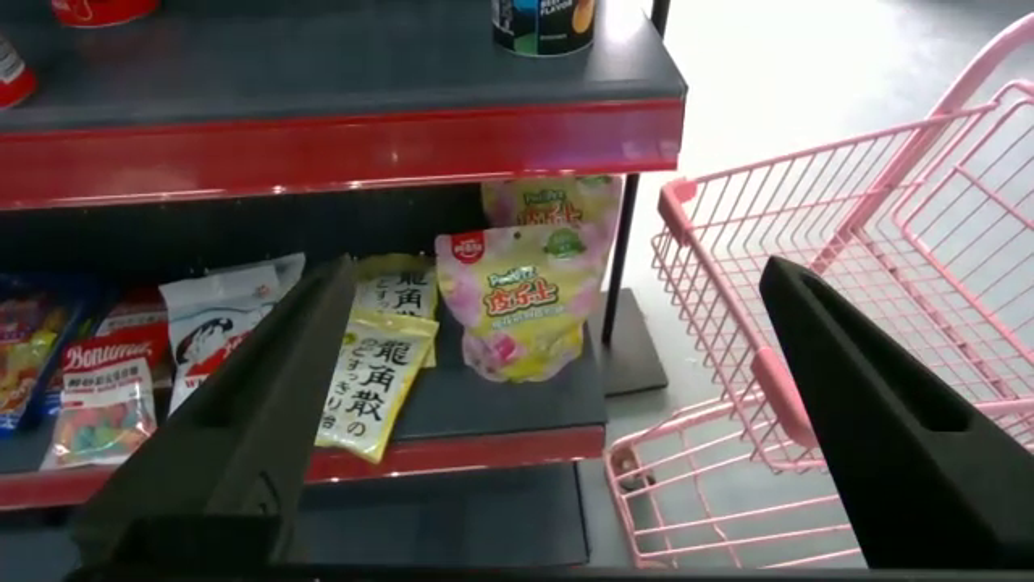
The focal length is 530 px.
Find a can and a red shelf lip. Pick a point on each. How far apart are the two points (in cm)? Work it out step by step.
Can: pixel (543, 26), depth ≈ 30.1 cm
Red shelf lip: pixel (73, 168), depth ≈ 28.8 cm
Difference across the image ≈ 26.9 cm
Depth difference = 30.1 − 28.8 = 1.3 cm
Straight-line distance = √(difference across the image² + depth difference²) = √(26.9² + 1.3²) = 26.9 cm
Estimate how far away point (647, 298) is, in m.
1.362
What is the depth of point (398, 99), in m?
0.284
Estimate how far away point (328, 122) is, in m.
0.285
